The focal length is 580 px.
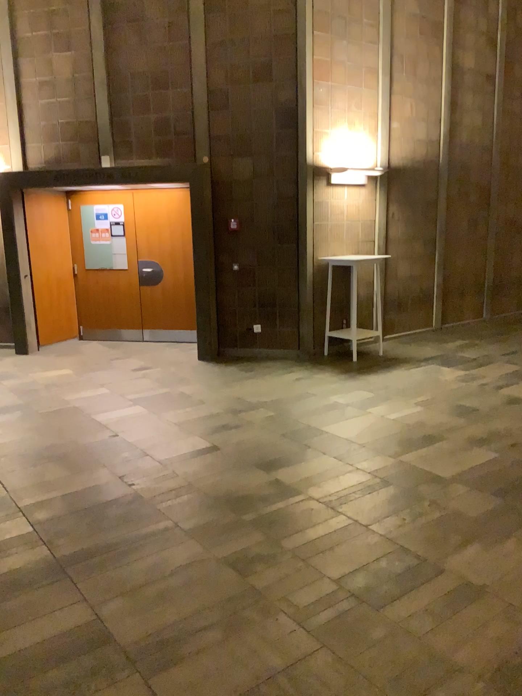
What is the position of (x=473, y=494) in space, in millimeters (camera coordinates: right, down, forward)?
(1214, 880, 3295)

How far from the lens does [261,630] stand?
223 centimetres

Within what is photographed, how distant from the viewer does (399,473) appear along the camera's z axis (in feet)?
11.8

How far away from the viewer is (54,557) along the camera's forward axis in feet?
8.99

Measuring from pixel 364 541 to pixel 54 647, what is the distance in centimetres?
146

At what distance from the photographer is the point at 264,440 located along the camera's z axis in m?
4.25

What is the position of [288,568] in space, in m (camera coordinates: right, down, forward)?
(0.13, 1.03, 2.62)

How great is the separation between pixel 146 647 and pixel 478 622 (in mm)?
1272

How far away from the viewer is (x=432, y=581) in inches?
98.3

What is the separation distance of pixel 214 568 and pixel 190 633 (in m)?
0.43

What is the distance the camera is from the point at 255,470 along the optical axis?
3.73 meters

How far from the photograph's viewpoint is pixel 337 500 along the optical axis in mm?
3275

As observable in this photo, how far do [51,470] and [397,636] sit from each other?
244 centimetres

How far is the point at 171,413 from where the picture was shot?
4.87 metres

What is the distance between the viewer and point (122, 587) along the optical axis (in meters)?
2.50

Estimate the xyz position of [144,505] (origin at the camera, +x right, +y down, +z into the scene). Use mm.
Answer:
(-649, 928, 3246)
